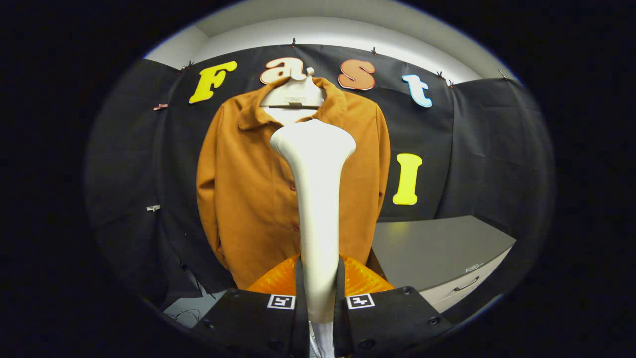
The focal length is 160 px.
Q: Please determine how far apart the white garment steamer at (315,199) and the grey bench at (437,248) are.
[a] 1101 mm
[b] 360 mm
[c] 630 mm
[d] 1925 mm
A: [b]
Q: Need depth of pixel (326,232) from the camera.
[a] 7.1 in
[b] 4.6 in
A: [b]
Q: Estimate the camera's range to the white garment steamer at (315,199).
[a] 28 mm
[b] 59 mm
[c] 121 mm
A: [c]
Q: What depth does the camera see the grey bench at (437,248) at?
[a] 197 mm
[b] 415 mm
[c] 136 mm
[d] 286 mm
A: [d]
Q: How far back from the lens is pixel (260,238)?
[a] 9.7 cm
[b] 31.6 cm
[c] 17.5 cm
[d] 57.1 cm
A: [b]
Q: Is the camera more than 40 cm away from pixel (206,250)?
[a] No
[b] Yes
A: [b]
